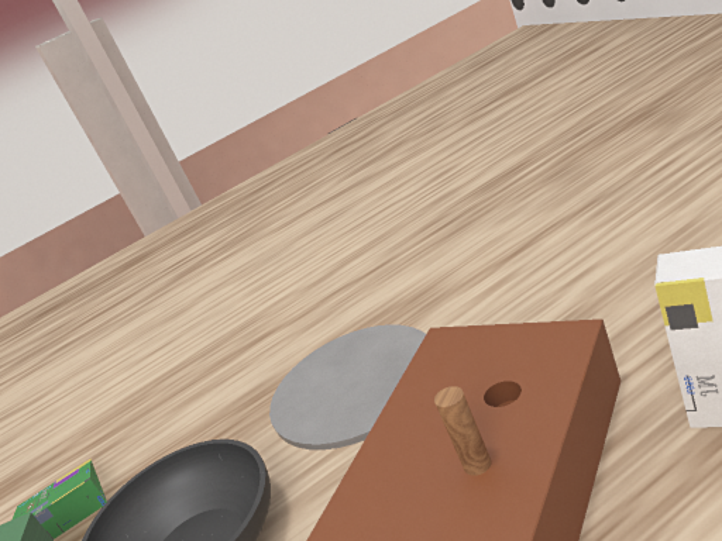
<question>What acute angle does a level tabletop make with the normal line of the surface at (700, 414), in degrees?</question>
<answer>0</answer>
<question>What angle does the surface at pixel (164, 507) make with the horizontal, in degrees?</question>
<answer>37</answer>
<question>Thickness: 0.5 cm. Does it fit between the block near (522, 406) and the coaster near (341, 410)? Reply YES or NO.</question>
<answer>YES</answer>
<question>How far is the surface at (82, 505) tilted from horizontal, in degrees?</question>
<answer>90</answer>
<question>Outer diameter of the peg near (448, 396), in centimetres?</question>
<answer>1.1</answer>
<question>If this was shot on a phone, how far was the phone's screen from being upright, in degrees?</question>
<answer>25</answer>
